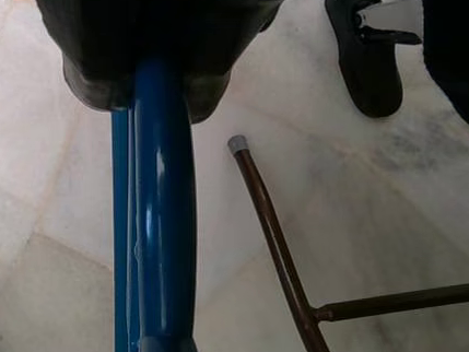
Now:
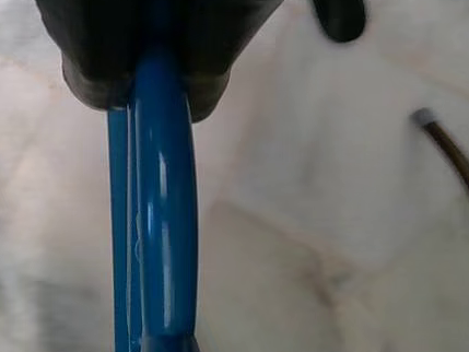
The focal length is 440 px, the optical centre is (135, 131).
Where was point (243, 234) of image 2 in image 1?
[58, 268]
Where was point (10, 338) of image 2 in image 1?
out of view
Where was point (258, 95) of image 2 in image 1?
[71, 125]
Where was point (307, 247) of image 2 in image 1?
hidden
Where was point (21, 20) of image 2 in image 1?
out of view
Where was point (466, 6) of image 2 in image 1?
[274, 34]
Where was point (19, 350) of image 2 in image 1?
out of view
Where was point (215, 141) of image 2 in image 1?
[29, 173]
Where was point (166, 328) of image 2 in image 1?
on the gripper
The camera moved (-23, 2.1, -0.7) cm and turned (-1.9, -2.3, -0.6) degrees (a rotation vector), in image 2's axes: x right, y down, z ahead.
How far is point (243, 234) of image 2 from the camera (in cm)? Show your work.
In image 1: (58, 268)
Lens distortion: small
Without the rotation = (58, 268) rotated by (1.9, 2.3, 0.6) degrees = (75, 251)
Shift in x = 75 − 243 = -168 px
Pixels from centre = 75 − 135 = -60 px
Depth = (focal length × move right − pixels from centre × move ahead) ÷ shift = (440 × (-23) − (-60) × (-0.7)) ÷ (-168) = (-10120 − 42) ÷ (-168) = -10162 ÷ (-168) = 60.5 cm
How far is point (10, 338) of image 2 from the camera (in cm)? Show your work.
In image 1: out of view, so can't triangulate
Depth by eye ≈ 64.2 cm
